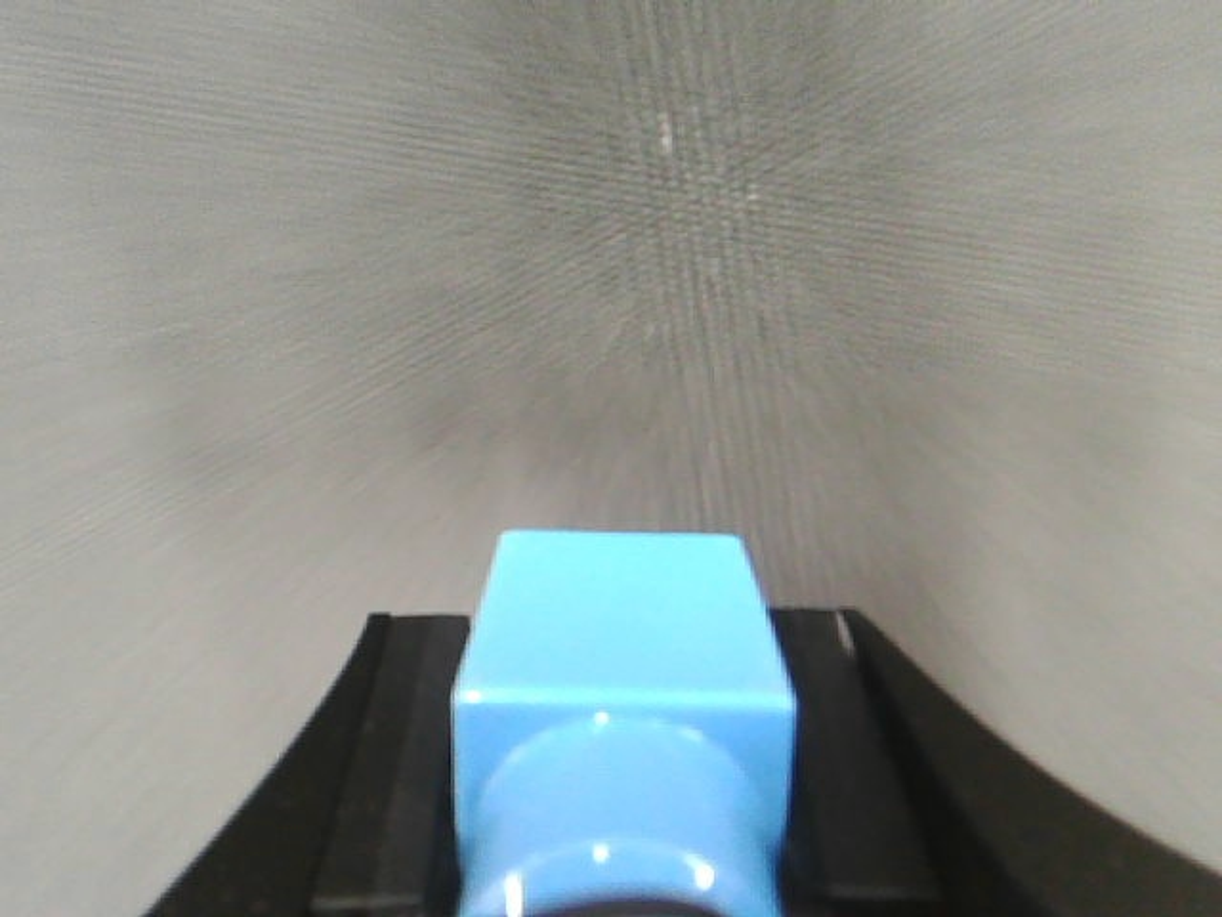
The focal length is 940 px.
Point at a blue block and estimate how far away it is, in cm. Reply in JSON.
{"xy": [625, 702], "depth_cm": 8.1}
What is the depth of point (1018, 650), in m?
0.180
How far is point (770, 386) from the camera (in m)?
0.171
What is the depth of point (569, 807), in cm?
7.4
